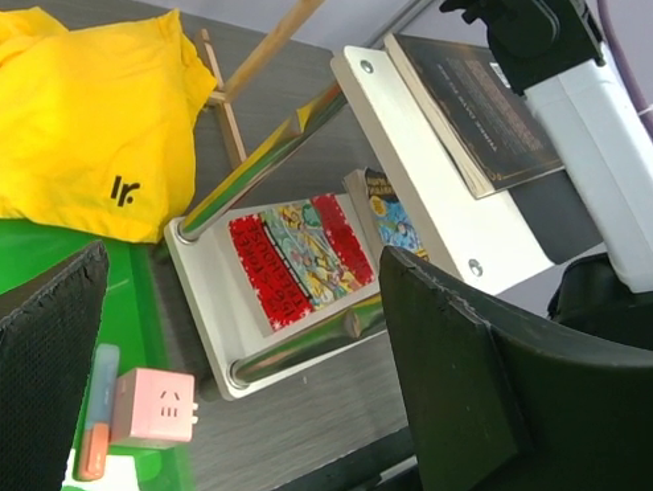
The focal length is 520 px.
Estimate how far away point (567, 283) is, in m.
0.435
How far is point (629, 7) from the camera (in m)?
0.758
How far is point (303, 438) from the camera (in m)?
0.604
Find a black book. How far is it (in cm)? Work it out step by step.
Position in the image: (501, 148)
Opposite edges: (435, 40), (520, 183)
Apparent span = sqrt((520 - 435)**2 + (183 - 40)**2) = 166 px
Real span ~ 14.3 cm
Depth = focal length * real span / apparent span = 520 * 14.3 / 166 = 44.8 cm
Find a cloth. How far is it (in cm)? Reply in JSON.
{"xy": [72, 135], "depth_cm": 51.8}
